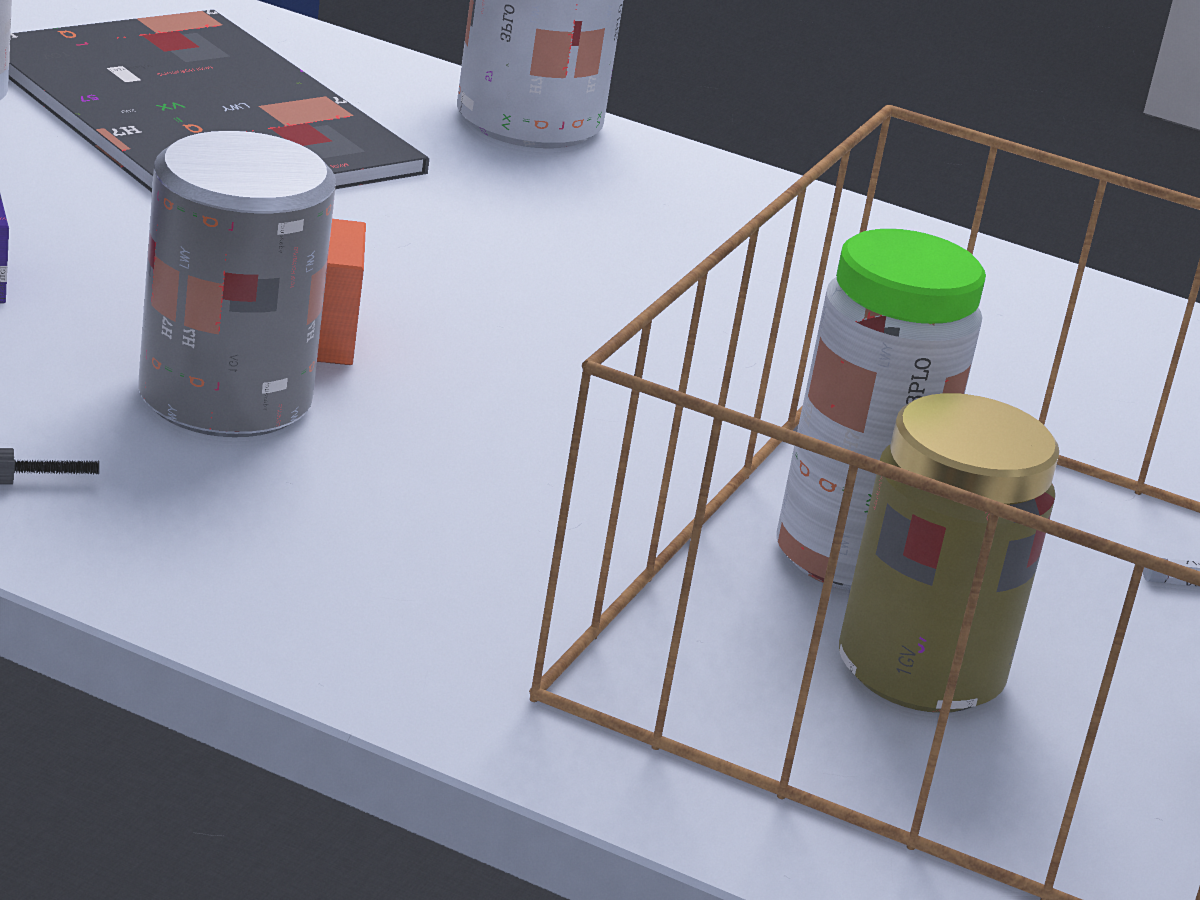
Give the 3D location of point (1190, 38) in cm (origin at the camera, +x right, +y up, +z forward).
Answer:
(89.0, 62.1, 409.7)

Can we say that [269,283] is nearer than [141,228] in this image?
Yes

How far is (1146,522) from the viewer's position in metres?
1.187

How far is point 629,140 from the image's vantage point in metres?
1.481

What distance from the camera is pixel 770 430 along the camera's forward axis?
908 mm

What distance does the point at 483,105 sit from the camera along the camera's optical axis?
4.740 ft

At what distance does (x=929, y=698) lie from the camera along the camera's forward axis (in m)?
1.020

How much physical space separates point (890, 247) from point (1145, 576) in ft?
0.631

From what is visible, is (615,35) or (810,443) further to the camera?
(615,35)

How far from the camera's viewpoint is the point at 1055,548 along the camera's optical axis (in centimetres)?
115.5

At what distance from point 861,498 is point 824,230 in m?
0.366

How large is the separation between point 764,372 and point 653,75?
292.1 centimetres

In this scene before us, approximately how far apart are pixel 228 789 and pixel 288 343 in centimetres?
130.3

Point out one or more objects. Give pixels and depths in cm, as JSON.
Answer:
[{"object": "book", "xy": [193, 91], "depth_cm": 142.7}, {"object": "jar", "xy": [871, 372], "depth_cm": 104.8}]

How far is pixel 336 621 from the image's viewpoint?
1025 millimetres

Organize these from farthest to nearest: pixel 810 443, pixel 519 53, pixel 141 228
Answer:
pixel 519 53
pixel 141 228
pixel 810 443

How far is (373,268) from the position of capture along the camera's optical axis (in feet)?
4.249

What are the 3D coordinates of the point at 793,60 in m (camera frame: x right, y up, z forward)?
(0.296, 0.596, 4.160)
